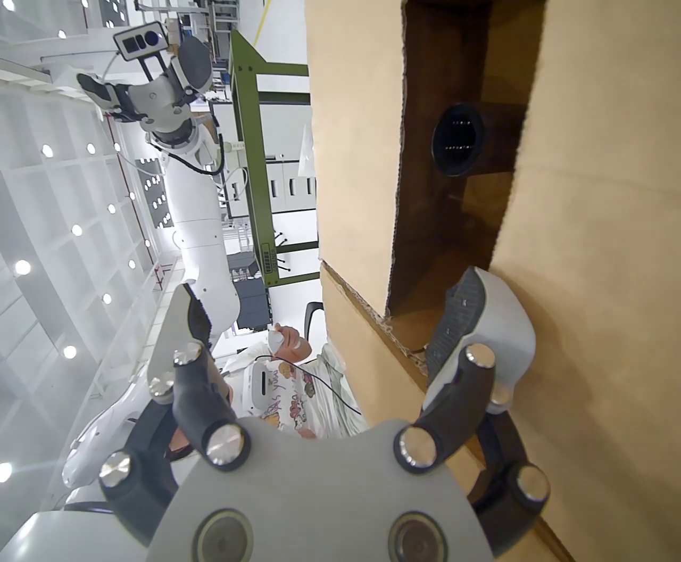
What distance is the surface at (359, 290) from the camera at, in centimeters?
Approximately 20.8 centimeters

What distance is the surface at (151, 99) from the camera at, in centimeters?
Approximately 31.3 centimeters

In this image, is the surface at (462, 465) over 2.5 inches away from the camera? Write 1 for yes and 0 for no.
1

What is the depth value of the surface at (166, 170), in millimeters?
Approximately 420 millimeters

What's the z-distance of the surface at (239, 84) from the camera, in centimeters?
Approximately 62.7 centimeters

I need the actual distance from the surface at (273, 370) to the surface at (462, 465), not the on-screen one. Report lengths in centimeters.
Approximately 81.5 centimeters

